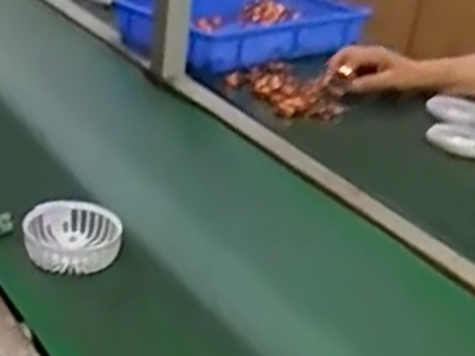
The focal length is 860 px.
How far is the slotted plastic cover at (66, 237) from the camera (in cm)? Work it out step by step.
Endpoints: (22, 237), (122, 237)
True size ~ 9.5 cm
Size in the image = 122 - 22 = 100 px
Distance = focal length * true size / size in the image = 860 * 9.5 / 100 = 81.7 cm
